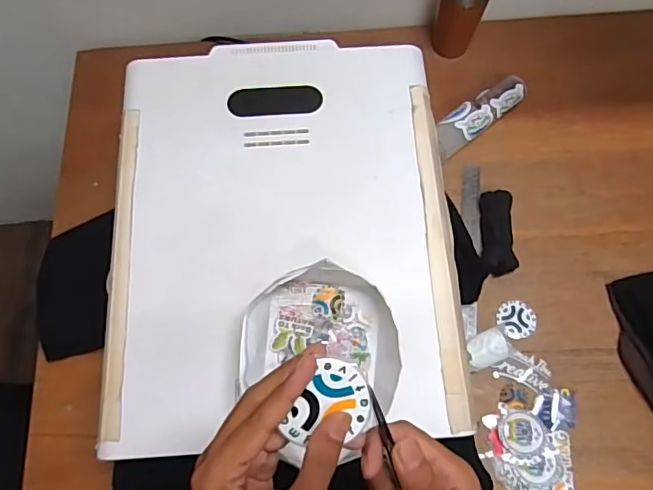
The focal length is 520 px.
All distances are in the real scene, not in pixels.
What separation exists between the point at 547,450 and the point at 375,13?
2.518ft

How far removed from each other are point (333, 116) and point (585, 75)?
51.6 centimetres

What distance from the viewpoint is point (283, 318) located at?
0.566 metres

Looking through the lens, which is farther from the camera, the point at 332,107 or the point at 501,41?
the point at 501,41

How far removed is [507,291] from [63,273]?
65.8 cm

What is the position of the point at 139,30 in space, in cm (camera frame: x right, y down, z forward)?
(-42.0, -48.3, 116.3)

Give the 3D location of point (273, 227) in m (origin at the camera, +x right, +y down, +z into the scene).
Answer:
(-0.064, -0.021, 0.614)

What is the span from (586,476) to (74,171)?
0.872 meters

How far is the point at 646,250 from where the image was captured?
0.781m

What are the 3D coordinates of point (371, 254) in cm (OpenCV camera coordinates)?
(5.2, 1.1, 59.8)

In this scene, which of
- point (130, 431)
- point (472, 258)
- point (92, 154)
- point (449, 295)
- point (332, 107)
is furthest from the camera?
point (92, 154)

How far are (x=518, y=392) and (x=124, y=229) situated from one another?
1.838ft

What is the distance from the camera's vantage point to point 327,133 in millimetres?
658

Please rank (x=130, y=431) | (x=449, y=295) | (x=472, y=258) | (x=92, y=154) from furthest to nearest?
(x=92, y=154) > (x=472, y=258) > (x=449, y=295) > (x=130, y=431)

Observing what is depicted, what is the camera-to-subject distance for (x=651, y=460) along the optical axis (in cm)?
68.5

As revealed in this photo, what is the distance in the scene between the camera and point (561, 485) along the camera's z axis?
67.2cm

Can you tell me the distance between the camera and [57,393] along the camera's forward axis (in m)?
0.712

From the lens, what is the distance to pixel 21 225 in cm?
171.5

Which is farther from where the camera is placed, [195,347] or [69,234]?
[69,234]

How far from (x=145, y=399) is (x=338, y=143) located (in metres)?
0.371

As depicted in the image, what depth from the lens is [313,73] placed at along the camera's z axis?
0.686 metres

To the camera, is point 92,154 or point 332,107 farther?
point 92,154

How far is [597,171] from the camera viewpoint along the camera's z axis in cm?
83.5
